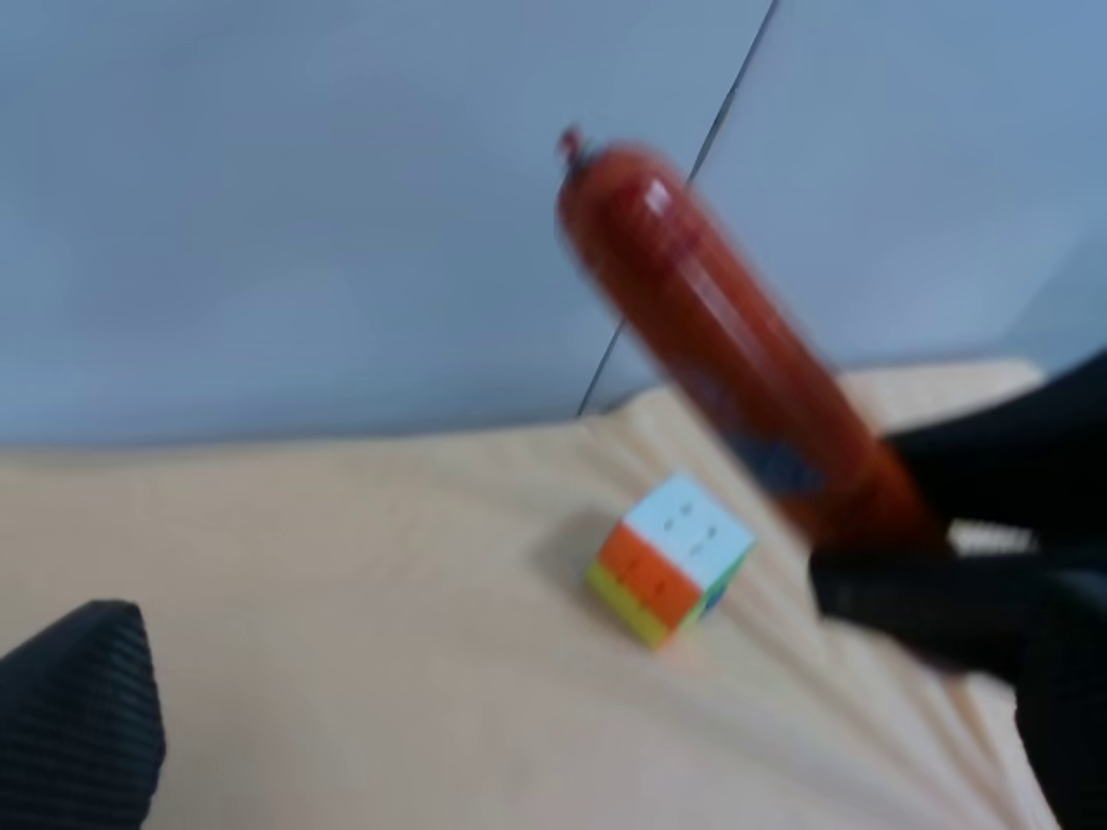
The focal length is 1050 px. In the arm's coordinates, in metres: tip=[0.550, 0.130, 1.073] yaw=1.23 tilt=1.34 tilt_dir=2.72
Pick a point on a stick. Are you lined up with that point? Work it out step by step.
Stick: at (727, 348)
Going straight down, the gripper lands: below the picture
Offset right in the picture: about 0.039 m
Offset up in the picture: about 0.100 m
Picture right, in the arm's axes = (cos(yaw), sin(yaw)) = (cos(1.23), sin(1.23)) = (0.334, 0.942)
Picture up, in the arm's axes = (-sin(yaw), cos(yaw)) = (-0.942, 0.334)
Move = offset right * picture right + offset up * picture up = 0.039 * (0.334, 0.942) + 0.100 * (-0.942, 0.334) = (-0.081, 0.070) m
Goal = tip + move = (0.550, 0.130) + (-0.081, 0.070) = (0.469, 0.200) m
Distance to move = sqrt((-0.081)^2 + 0.070^2) = 0.107 m
Lined up (within 0.02 m)? 0.107 >= 0.02, so no
